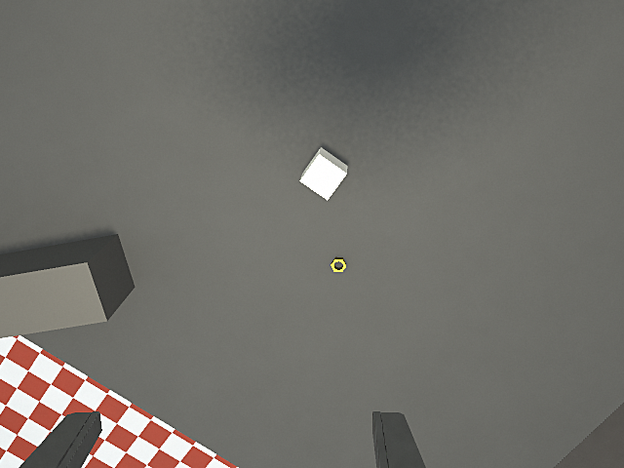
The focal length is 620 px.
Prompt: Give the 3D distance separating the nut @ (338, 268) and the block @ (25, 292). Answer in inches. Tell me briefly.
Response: Around 8.4 in.

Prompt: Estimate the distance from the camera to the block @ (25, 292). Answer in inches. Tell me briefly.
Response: The camera is 16.4 in from the block @ (25, 292).

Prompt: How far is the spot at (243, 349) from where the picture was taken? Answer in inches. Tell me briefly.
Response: That's 19.1 in.

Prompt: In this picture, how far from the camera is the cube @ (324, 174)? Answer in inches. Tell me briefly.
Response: Depth: 16.2 in.

